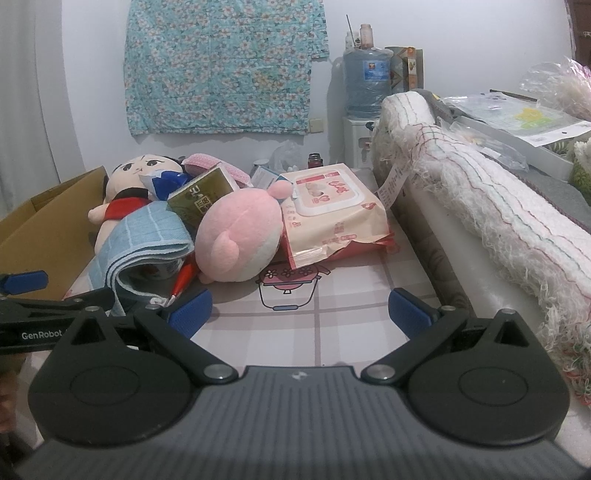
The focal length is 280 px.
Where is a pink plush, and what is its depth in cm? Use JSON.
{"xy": [239, 234], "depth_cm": 25.6}
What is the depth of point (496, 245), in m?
0.159
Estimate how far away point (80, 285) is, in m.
0.343
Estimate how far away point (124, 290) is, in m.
0.236
